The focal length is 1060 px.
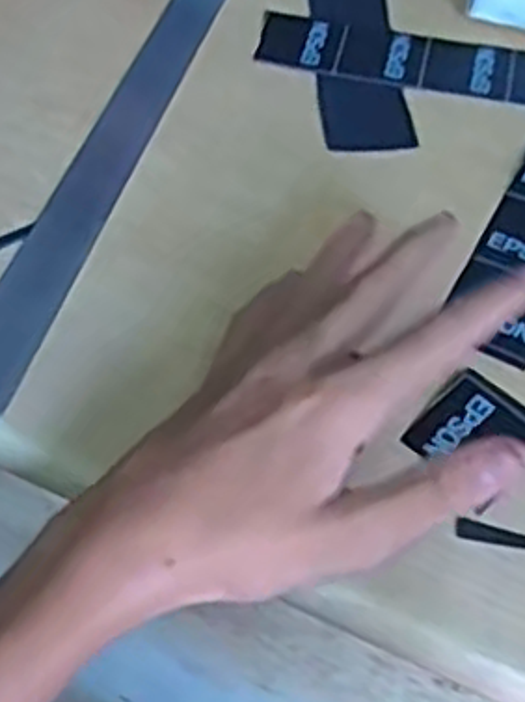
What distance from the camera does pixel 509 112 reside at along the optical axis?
0.488m

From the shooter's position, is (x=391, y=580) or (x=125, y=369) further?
(x=125, y=369)

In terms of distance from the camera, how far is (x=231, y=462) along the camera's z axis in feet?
1.063

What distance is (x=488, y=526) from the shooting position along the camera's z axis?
363mm

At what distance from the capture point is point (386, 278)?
0.369m

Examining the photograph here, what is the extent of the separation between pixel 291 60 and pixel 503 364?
0.194m

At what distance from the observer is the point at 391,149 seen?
1.556 feet

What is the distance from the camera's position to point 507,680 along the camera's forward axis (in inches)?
13.26

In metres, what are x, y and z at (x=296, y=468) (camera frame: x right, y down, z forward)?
(0.010, 0.036, 0.325)

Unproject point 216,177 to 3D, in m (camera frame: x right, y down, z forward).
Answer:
(-0.020, -0.075, 0.459)

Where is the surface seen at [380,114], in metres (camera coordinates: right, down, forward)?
(0.053, -0.107, 0.486)

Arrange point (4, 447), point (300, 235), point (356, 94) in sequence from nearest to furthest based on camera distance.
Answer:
point (4, 447)
point (300, 235)
point (356, 94)

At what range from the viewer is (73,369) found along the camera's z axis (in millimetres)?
399

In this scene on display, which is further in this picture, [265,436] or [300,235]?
[300,235]

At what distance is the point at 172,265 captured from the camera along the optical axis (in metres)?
0.432

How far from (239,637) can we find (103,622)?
184 millimetres

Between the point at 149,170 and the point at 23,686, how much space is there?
234 millimetres

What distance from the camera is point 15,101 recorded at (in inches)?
18.76

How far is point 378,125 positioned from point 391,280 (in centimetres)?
13.6

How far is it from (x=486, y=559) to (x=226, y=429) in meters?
0.100

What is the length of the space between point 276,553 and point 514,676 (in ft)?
0.282

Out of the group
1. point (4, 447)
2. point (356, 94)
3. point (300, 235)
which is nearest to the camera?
point (4, 447)

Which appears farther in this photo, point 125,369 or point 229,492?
point 125,369
